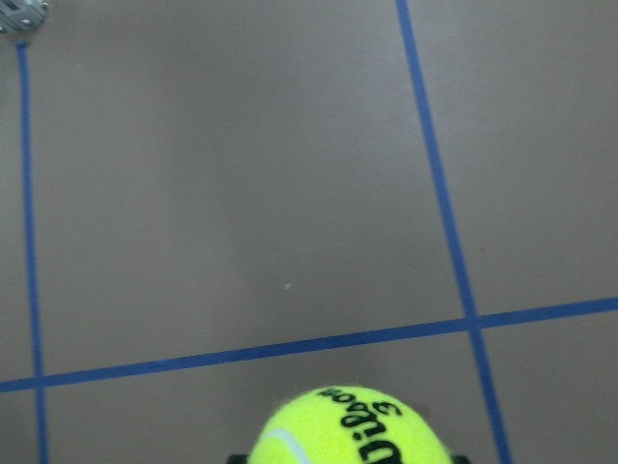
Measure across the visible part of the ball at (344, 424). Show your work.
Physical span ≈ 4.9 cm
Opposite edges: (266, 424), (427, 424)
Apparent span = 427 − 266 = 161 px
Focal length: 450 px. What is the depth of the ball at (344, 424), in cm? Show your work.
Depth = focal length × physical span ÷ apparent span = 450 × 4.9 ÷ 161 = 13.7 cm
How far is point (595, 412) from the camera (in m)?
0.326
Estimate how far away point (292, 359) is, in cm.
36.9
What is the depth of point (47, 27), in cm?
47.4
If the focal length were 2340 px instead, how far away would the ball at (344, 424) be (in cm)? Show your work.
Depth = focal length × physical span ÷ apparent span = 2340 × 4.9 ÷ 161 = 71.2 cm
